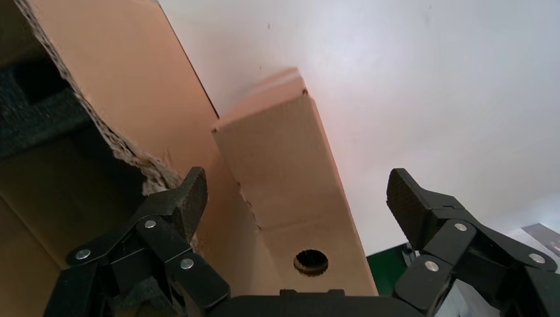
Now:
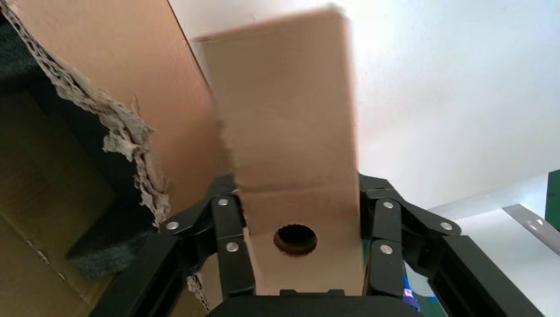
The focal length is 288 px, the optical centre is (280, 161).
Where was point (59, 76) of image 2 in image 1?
[115, 143]
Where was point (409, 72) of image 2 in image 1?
[399, 111]
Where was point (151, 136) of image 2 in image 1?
[179, 182]
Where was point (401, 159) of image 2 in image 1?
hidden
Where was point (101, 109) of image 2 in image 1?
[143, 164]
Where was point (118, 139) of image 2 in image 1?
[155, 186]
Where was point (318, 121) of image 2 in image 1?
[308, 174]
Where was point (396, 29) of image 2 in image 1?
[384, 76]
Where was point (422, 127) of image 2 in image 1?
[416, 158]
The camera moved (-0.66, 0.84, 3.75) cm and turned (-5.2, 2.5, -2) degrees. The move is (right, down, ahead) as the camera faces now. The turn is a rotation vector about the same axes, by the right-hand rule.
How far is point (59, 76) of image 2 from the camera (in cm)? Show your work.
In image 1: (115, 143)
Lens distortion: small
With the camera's turn undone = (115, 143) rotated by (5.2, -2.5, 2) degrees = (97, 109)
Shift in x = 97 - 59 = 38 px
Pixels from centre = 97 - 280 = -183 px
Depth = (focal length * move right - pixels from centre * move ahead) / shift = (288 * (-0.66) - (-183) * 3.75) / 38 = (-190.08 - (-686.25)) / 38 = 496.17 / 38 = 13.1 cm
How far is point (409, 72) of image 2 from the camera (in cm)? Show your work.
In image 1: (399, 111)
Lens distortion: small
With the camera's turn undone = (399, 111) rotated by (5.2, -2.5, 2) degrees = (389, 89)
Shift in x = 389 - 409 = -20 px
Pixels from centre = 389 - 280 = 109 px
Depth = (focal length * move right - pixels from centre * move ahead) / shift = (288 * (-0.66) - 109 * 3.75) / (-20) = (-190.08 - 408.75) / (-20) = -598.83 / (-20) = 29.9 cm
